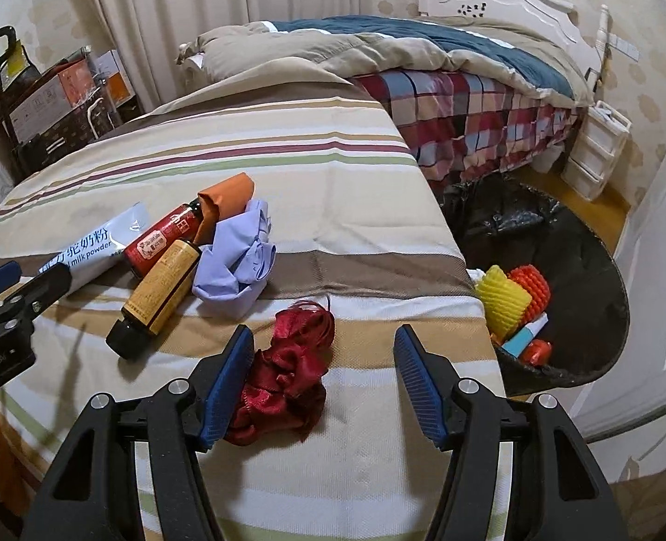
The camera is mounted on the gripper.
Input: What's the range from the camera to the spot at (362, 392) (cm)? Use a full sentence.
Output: The distance between the lens and the spot at (362, 392) is 11.2cm.
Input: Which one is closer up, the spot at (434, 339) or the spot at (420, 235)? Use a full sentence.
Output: Between the spot at (434, 339) and the spot at (420, 235), the one closer to the camera is the spot at (434, 339).
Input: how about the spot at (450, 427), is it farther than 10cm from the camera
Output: No.
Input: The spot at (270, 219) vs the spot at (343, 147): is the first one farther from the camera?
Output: No.
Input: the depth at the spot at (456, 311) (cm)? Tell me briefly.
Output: From the lens, the spot at (456, 311) is about 13.2cm away.
